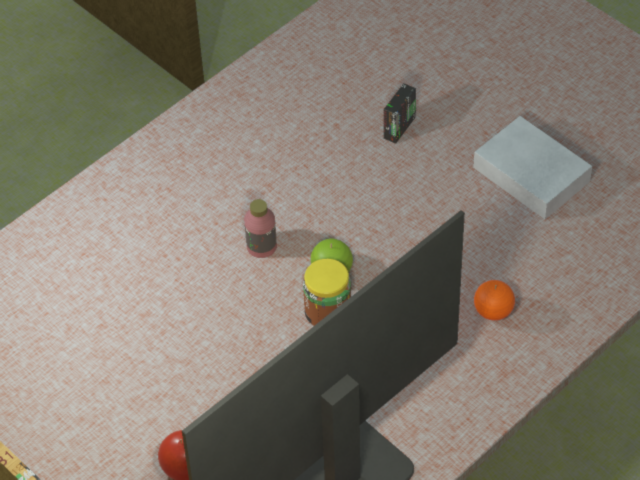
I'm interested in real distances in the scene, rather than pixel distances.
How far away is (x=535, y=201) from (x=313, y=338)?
2.621 ft

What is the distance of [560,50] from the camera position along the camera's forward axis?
11.753ft

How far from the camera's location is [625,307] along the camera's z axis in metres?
3.203

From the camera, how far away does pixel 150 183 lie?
3.403m

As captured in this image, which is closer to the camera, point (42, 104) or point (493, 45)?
point (493, 45)

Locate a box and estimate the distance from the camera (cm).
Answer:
(399, 113), 339.5 cm

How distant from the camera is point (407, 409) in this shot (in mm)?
3087

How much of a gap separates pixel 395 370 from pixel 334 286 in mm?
252

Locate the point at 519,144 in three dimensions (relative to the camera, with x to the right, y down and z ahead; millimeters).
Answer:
(361, -173, 3378)

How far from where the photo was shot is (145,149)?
11.332ft

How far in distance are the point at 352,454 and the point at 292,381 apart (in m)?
0.287

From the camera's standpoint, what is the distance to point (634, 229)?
3.308 metres

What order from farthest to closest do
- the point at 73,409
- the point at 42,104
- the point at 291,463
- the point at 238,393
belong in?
the point at 42,104, the point at 73,409, the point at 291,463, the point at 238,393

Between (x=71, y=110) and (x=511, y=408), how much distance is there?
184.2 centimetres

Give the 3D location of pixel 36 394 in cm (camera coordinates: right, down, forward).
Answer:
(-47.5, 25.9, 312.4)

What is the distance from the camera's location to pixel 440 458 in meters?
3.027

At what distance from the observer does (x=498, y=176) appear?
3358 mm

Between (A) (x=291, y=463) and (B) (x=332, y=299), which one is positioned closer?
(A) (x=291, y=463)
